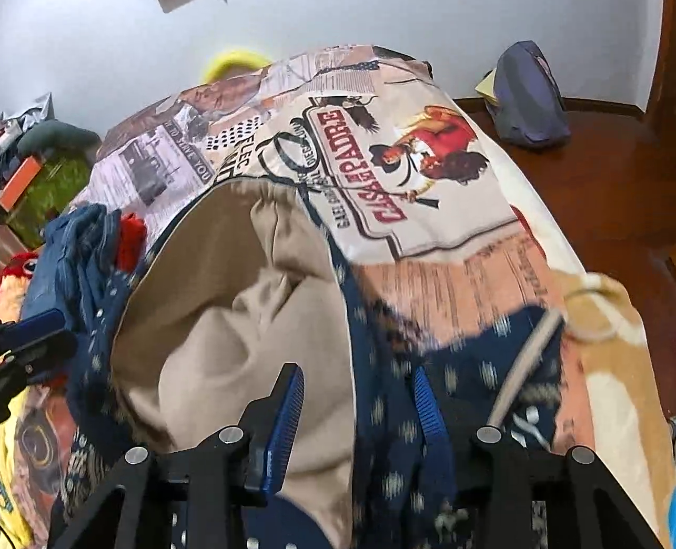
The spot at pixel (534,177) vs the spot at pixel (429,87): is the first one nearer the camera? No
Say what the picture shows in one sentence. Black gripper jaws with blue pads are positioned at a navy and beige piece of fabric spread over a printed cloth in a room.
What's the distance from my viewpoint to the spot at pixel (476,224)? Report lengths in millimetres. 318mm
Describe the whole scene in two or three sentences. A navy patterned piece of fabric with a beige inside lies open in front of black gripper jaws, on a surface covered with a cloth printed with text and pictures. Folded denim and other items are piled on the left. A grey bag rests on a reddish-brown floor near a pale wall in the background.
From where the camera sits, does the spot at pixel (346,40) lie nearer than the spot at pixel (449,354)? No
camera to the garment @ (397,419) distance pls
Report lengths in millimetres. 147mm
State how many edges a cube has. A cube has 12 edges.
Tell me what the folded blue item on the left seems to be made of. Denim
